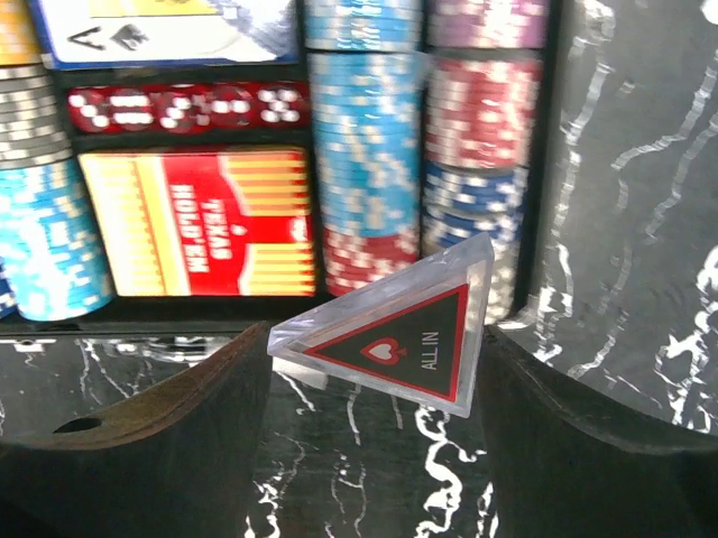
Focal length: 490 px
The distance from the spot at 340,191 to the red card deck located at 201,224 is 6.5 centimeters.
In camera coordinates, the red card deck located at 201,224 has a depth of 21.1 centimeters.
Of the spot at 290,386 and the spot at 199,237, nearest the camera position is the spot at 199,237.
